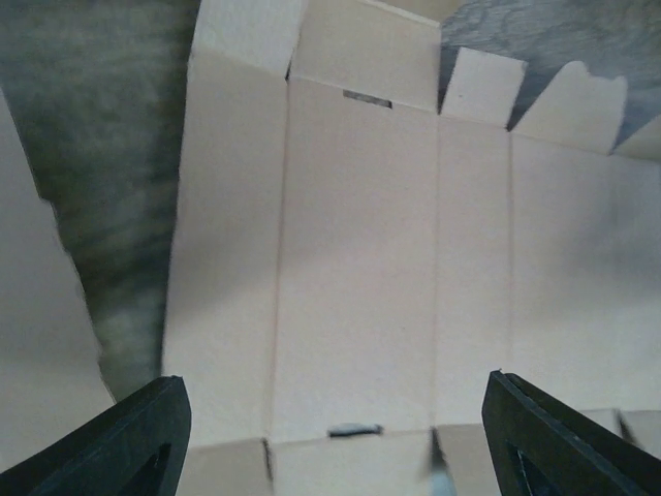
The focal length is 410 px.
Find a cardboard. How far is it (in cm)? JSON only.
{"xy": [354, 362], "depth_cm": 20.9}
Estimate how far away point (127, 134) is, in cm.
18.4
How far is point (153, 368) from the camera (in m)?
0.178
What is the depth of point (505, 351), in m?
0.241
